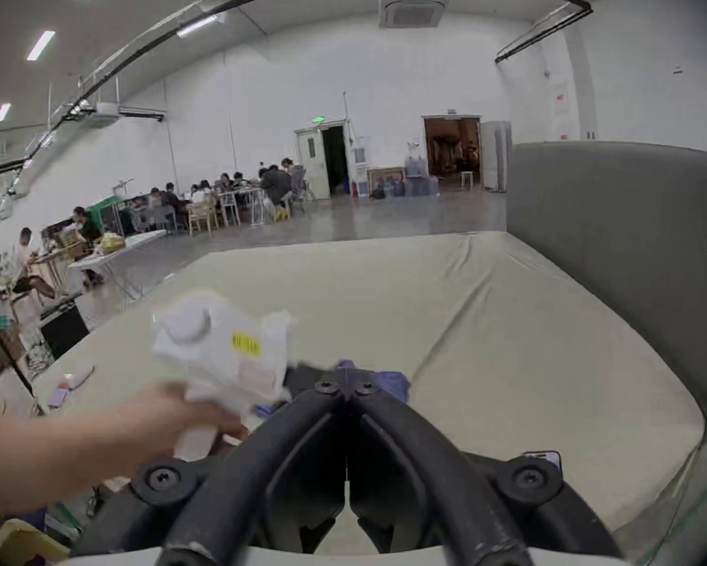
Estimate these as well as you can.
Measured in 3D, the distance from the point at <192, 164> to the point at <291, 236> is 17.3ft.
Given the point at <414, 82> and the point at <192, 164>, the farther one from the lens is the point at <192, 164>.
Seen from the camera, of the point at <398, 43> and the point at <571, 324> the further one is the point at <398, 43>.
The point at <291, 236> sits 12.5ft from the camera.
The point at <414, 82> lies at a distance from the point at <198, 77> of about 20.2ft.
The camera sees the point at <211, 222> at a depth of 16.9ft.
Relative to the camera, the point at <198, 77> sits at a depth of 16.7ft.
